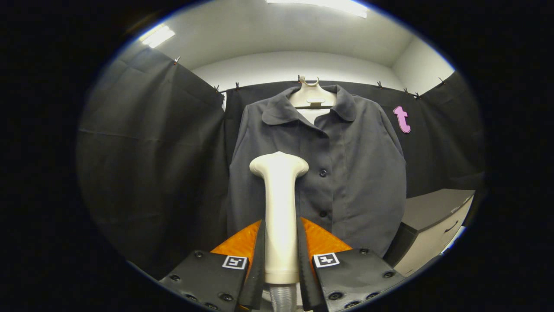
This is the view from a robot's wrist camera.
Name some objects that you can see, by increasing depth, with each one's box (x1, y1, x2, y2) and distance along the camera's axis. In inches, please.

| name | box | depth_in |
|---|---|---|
| dark gray jacket | [226, 85, 406, 257] | 11.0 |
| white clothes hanger | [289, 76, 337, 109] | 14.4 |

